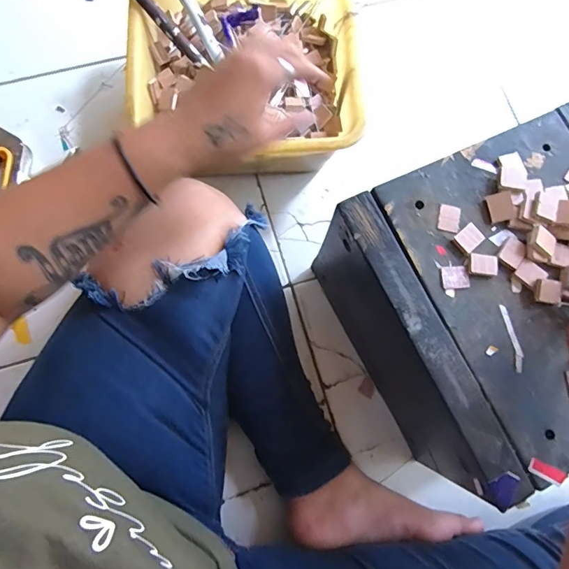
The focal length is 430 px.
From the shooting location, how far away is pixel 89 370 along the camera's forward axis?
1.292ft

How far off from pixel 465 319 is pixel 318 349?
23.4 cm

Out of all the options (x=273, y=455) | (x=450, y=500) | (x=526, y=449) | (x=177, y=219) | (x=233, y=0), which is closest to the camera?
(x=526, y=449)

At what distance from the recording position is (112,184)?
32.0 centimetres

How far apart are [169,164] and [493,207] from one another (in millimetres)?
277

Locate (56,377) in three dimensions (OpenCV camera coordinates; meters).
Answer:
(-0.215, 0.088, 0.410)

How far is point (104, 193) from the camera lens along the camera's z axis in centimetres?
31.9

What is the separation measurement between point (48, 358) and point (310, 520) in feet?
1.015

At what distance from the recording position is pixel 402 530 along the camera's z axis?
1.491ft

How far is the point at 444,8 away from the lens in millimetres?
677

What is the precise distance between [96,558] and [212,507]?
0.228 m

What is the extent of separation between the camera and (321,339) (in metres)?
0.566

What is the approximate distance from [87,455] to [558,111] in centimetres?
48.9

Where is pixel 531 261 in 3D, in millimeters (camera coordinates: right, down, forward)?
(213, -20, 361)

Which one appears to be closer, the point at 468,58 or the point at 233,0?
the point at 233,0

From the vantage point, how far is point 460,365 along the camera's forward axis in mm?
347

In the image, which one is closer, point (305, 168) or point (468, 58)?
point (305, 168)

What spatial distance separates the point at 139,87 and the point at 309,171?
9.36 inches

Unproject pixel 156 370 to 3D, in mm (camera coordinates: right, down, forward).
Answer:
(-114, 77, 387)

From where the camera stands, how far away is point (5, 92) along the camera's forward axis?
0.624 meters

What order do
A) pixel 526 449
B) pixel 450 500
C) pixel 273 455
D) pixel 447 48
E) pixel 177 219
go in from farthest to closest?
pixel 447 48 > pixel 450 500 > pixel 273 455 > pixel 177 219 > pixel 526 449

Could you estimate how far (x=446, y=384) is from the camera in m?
0.342

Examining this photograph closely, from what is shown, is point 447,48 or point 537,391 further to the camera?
point 447,48
